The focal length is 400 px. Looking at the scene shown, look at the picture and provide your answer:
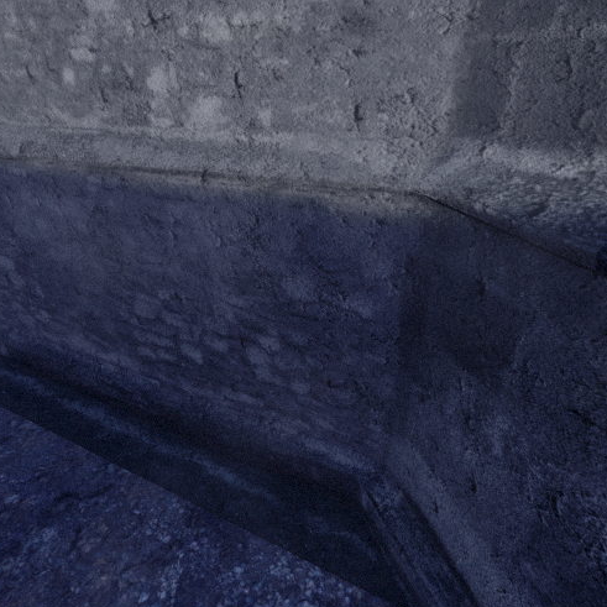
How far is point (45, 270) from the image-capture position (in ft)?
10.9

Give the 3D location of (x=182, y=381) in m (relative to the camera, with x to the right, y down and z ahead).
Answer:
(-1.03, 0.67, 3.32)

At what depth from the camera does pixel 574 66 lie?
1.21 metres

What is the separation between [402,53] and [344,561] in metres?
2.97

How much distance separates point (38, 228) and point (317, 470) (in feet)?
9.32

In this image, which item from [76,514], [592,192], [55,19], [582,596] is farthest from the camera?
[76,514]

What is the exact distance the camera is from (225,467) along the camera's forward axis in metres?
3.28

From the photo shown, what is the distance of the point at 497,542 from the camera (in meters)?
1.71

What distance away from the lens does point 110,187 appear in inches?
98.8

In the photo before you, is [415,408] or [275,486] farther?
[275,486]

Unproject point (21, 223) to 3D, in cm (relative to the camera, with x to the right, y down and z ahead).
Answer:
(-224, -63, 314)

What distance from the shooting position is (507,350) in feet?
4.86

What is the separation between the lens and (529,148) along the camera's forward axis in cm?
137

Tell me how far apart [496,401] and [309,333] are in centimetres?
111

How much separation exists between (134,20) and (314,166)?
1253 millimetres

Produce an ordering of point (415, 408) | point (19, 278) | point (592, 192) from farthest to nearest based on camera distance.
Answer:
point (19, 278) → point (415, 408) → point (592, 192)

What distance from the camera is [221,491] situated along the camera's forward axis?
311cm

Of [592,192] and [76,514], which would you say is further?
[76,514]

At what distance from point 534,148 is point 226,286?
5.72ft

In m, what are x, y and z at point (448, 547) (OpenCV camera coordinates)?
(0.78, 1.31, 2.09)

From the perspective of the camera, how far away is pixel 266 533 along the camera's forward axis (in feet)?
9.27

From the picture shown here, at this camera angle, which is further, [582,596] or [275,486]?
[275,486]

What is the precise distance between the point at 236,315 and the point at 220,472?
1.51 metres
